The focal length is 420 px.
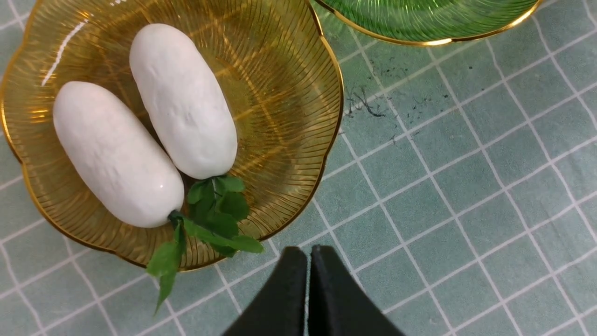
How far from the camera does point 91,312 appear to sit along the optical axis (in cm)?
33.6

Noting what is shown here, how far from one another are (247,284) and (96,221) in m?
0.12

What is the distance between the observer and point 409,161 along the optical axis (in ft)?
1.15

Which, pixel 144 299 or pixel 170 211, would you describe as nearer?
pixel 170 211

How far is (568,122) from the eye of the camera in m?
0.35

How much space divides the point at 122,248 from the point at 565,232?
1.150ft

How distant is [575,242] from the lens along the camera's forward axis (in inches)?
13.71

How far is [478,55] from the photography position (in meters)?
0.35

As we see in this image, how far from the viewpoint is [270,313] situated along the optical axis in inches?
3.18

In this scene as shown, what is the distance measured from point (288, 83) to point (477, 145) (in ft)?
0.54

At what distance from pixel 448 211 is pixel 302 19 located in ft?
0.64

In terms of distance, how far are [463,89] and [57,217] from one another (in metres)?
0.33

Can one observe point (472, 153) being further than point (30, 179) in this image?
Yes

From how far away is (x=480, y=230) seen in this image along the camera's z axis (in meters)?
0.35

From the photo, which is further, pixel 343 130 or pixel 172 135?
pixel 343 130

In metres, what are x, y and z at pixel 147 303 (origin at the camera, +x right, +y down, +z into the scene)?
(-0.122, 0.104, 0.338)

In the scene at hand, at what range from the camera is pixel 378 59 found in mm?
355

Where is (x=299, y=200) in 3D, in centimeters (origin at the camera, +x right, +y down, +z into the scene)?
(-0.1, 2.1, 31.6)

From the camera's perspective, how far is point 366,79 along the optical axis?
35.4 centimetres

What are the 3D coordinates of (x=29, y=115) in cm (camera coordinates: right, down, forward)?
(-20.3, -4.4, 31.6)

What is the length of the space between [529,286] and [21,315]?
409 mm
